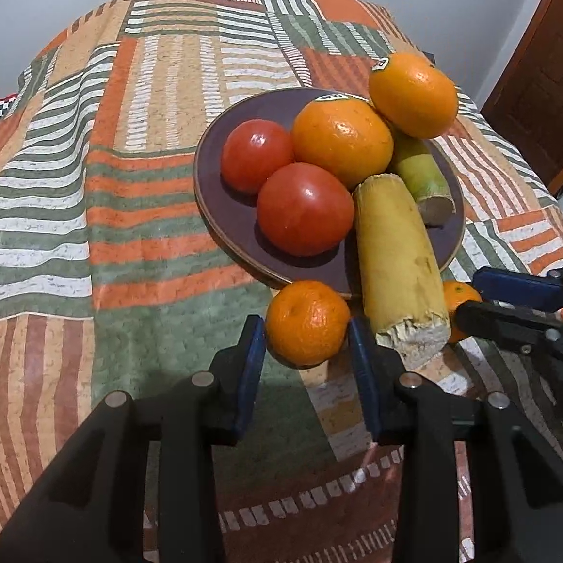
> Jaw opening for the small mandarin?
36 millimeters.
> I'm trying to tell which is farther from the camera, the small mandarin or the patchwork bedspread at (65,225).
The patchwork bedspread.
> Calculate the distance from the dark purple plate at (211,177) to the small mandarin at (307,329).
113 millimeters.
